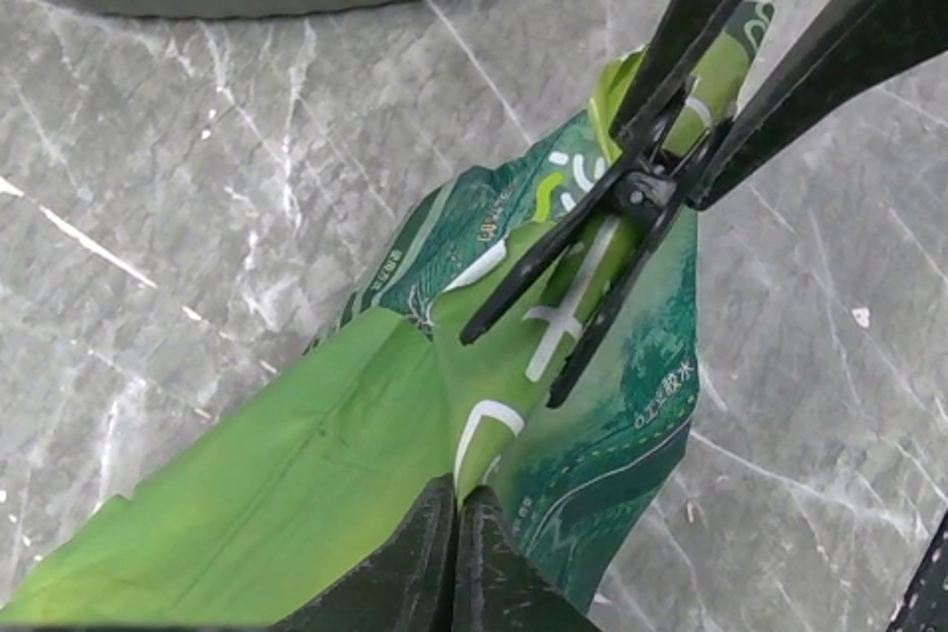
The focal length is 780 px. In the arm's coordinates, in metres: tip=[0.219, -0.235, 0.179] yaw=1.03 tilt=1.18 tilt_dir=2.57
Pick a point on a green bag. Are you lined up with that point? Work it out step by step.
Green bag: pixel (297, 483)
Spot straight below the gripper: (465, 500)
Offset right in the image: about -0.038 m
Offset up in the image: about 0.009 m
Image right, in the arm's axes = (cos(yaw), sin(yaw)) = (cos(1.03), sin(1.03)) = (0.515, 0.857)
Image up, in the arm's axes = (-sin(yaw), cos(yaw)) = (-0.857, 0.515)
Move = offset right * image right + offset up * image up = -0.038 * (0.515, 0.857) + 0.009 * (-0.857, 0.515) = (-0.027, -0.028) m
Goal = tip + move = (0.219, -0.235) + (-0.027, -0.028) = (0.192, -0.263) m
Length of the move = sqrt((-0.027)^2 + (-0.028)^2) = 0.039 m
Lined up (within 0.02 m)? 0.039 >= 0.02, so no
